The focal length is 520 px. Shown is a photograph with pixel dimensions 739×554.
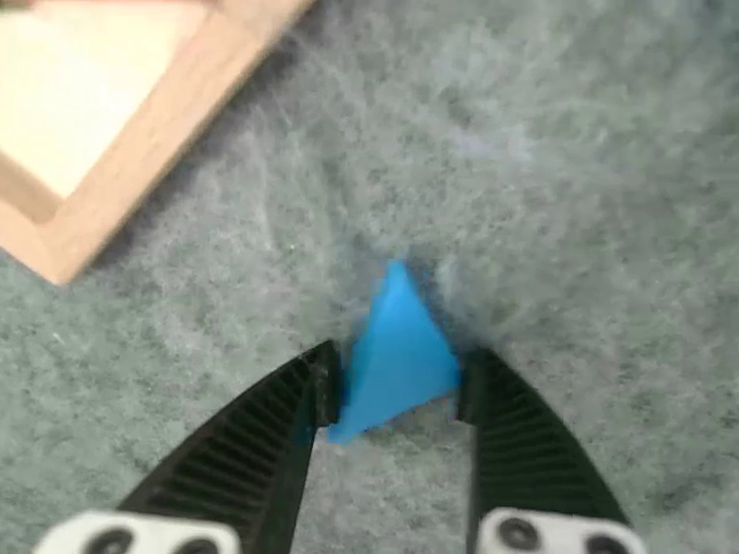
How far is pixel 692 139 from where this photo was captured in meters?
0.10

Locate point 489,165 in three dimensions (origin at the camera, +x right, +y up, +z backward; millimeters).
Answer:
(21, 21, -99)

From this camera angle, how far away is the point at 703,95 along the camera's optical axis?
3.68 inches

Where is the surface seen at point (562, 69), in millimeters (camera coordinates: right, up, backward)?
(32, 37, -92)

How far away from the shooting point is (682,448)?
12.9 cm

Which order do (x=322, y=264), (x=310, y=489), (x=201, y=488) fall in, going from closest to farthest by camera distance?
1. (x=201, y=488)
2. (x=322, y=264)
3. (x=310, y=489)

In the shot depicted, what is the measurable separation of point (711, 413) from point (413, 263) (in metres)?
0.08

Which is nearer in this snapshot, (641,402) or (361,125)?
(361,125)

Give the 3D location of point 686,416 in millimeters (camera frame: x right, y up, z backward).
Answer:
(73, -33, -125)

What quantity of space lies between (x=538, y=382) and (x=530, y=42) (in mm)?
73

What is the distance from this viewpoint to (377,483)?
133 mm

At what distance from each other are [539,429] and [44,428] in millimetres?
114

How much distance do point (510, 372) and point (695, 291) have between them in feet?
0.14

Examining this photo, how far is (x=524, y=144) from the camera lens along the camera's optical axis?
0.10 meters

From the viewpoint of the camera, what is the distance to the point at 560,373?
120 mm

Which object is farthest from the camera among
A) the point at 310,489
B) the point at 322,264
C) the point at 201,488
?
the point at 310,489

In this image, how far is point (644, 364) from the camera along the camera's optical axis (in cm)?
11.9

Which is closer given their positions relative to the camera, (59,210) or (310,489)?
(59,210)

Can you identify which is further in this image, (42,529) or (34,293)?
(42,529)

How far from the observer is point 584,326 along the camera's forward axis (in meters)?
0.11

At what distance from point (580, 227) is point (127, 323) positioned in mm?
97

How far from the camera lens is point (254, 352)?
11.6 centimetres

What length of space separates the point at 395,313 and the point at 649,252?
0.175 ft
